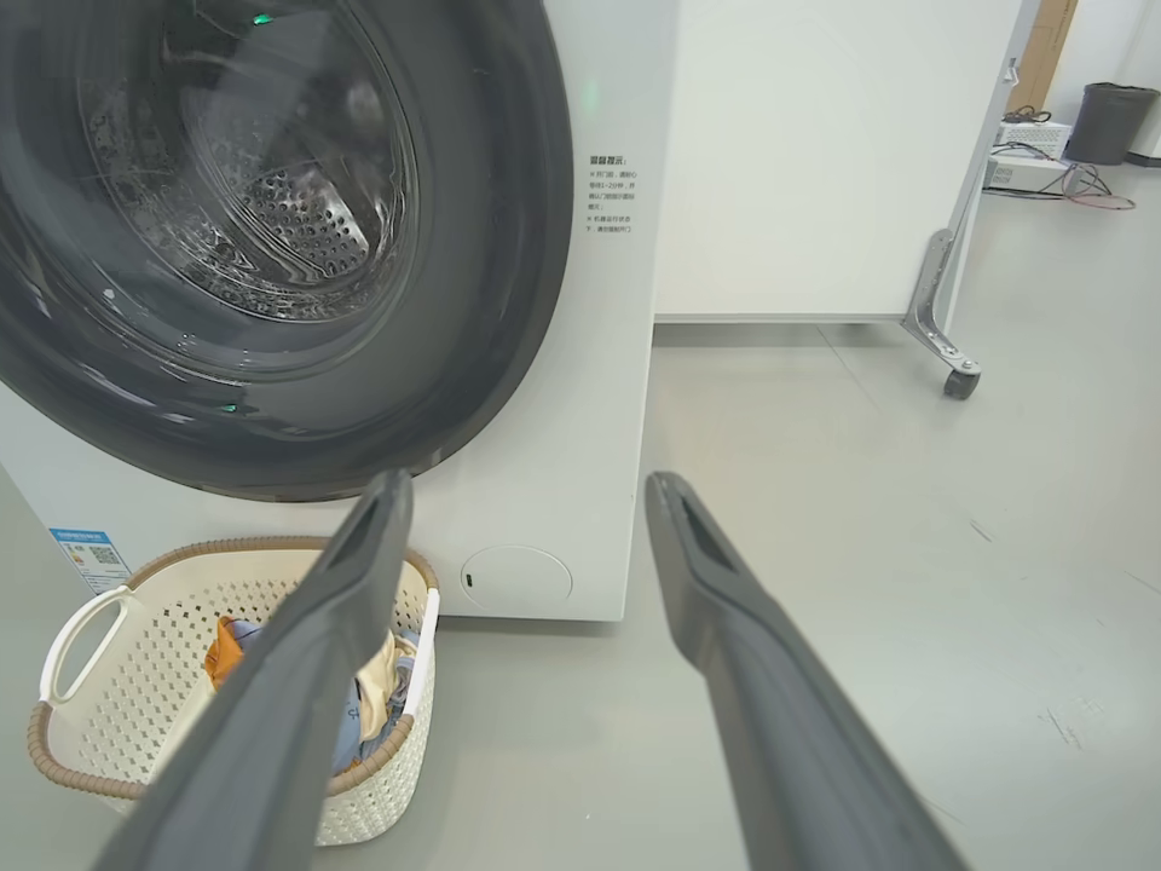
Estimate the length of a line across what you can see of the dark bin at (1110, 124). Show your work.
Real span ≈ 22.4 cm
Opposite edges: (1079, 114), (1137, 133)
Apparent span = √((1137 − 1079)² + (133 − 114)²) = 61 px
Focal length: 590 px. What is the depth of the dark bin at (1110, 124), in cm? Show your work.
Distance from the camera = focal length × real span ÷ apparent span = 590 × 22.4 ÷ 61 = 216.7 cm
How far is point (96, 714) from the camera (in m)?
0.462
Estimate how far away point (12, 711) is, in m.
0.576
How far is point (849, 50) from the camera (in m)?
0.815
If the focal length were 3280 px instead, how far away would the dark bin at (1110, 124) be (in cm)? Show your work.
Distance from the camera = focal length × real span ÷ apparent span = 3280 × 22.4 ÷ 61 = 1204.5 cm
